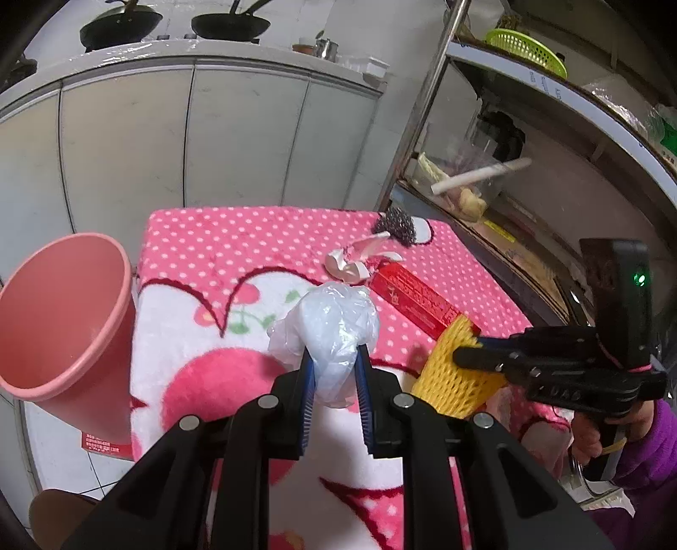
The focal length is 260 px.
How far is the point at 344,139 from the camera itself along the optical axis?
0.969 m

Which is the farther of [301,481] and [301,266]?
[301,266]

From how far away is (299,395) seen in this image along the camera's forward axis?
8.6cm

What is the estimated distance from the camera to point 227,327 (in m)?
0.206

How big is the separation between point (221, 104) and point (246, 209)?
0.535 m

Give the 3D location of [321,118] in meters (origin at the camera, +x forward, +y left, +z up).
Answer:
(0.828, 0.056, 0.628)

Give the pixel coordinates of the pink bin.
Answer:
(55, 313)

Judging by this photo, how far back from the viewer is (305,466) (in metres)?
0.143

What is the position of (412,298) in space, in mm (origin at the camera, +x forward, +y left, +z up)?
(270, -81, -12)

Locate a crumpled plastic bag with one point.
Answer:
(328,330)

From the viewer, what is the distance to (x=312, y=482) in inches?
5.33

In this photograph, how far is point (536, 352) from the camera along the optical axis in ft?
0.506

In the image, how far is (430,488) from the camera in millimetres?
45

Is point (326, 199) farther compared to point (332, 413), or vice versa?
point (326, 199)

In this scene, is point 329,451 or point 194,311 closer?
point 329,451

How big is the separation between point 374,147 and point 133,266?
3.531 feet

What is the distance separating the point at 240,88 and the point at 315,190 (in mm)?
573

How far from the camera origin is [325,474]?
0.142 m

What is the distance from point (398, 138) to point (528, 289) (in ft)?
2.684
